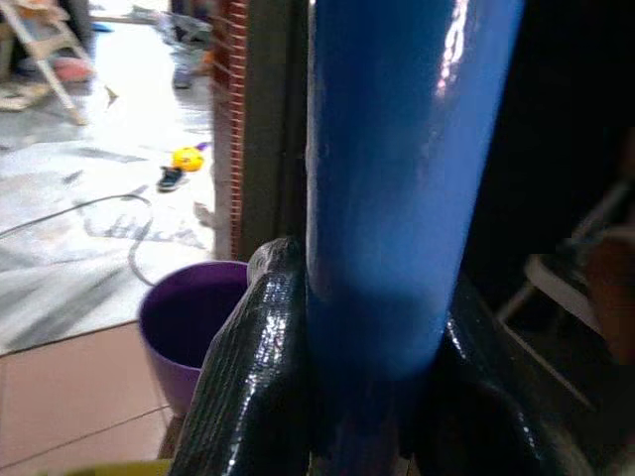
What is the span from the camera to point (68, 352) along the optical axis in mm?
958

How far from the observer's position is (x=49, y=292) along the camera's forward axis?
3.628 feet

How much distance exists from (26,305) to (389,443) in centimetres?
126.8

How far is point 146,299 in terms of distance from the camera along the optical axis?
0.732m

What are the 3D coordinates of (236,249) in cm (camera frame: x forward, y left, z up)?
(115.6, 23.4, -5.3)

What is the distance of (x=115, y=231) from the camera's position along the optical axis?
4.467 feet

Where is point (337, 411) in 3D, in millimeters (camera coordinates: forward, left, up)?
(62, -3, -28)

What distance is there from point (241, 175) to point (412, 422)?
100.8cm

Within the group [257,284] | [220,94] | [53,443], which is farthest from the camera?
[220,94]

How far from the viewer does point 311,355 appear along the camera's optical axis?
0.061m

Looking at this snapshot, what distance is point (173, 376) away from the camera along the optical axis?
643 millimetres

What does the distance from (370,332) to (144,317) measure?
2.457 ft

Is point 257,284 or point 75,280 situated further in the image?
point 75,280

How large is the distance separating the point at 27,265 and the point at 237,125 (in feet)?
2.544

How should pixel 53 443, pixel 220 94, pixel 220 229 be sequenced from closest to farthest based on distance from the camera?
1. pixel 53 443
2. pixel 220 94
3. pixel 220 229

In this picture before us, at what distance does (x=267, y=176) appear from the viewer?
3.496 feet

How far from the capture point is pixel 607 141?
0.862 metres

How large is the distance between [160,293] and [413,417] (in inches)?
30.85

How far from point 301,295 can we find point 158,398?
3.206 ft

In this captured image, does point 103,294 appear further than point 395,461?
Yes

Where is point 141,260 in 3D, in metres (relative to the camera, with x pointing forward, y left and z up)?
(1.260, 0.553, -0.092)

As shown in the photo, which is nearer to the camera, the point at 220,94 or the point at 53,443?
the point at 53,443

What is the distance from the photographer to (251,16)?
851mm
